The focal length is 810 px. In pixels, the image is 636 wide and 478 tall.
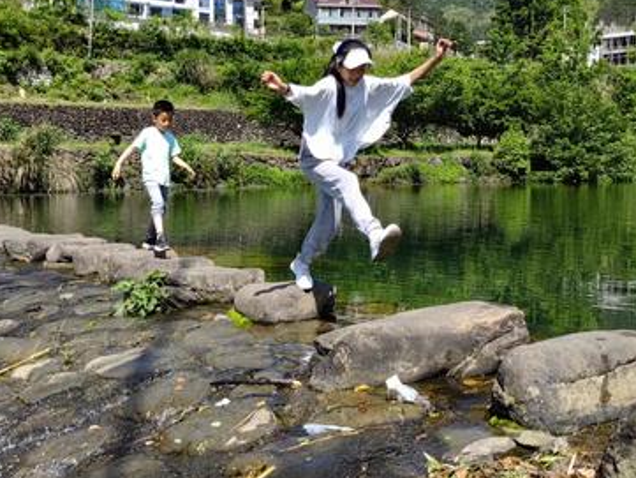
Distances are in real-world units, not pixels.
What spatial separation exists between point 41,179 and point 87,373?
88.3 ft

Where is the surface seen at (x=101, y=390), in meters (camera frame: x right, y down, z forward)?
(-1.46, 1.02, 5.46)

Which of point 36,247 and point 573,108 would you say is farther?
point 573,108

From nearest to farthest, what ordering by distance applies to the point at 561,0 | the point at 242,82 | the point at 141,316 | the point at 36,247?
the point at 141,316 → the point at 36,247 → the point at 242,82 → the point at 561,0

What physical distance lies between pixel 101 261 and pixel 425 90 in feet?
120

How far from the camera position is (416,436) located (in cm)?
424

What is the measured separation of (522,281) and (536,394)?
24.6ft

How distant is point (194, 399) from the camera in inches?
200

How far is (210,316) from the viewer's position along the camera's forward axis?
7.04m

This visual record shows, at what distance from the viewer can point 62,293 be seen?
332 inches

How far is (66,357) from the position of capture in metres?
6.30

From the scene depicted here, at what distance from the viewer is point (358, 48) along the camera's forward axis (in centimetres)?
563

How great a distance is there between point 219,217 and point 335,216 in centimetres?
1542

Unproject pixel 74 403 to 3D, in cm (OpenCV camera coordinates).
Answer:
(-159, 107, 532)

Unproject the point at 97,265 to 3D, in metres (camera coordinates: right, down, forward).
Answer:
(-2.54, 0.30, 9.31)

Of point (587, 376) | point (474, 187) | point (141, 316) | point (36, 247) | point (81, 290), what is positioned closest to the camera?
point (587, 376)

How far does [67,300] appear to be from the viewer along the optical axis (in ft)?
26.6

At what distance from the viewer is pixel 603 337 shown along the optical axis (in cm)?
443

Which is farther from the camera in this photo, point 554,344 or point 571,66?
point 571,66

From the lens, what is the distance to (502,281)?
37.5 feet

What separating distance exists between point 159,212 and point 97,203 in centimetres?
1795

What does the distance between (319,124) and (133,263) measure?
12.0 feet

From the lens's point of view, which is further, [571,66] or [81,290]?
[571,66]
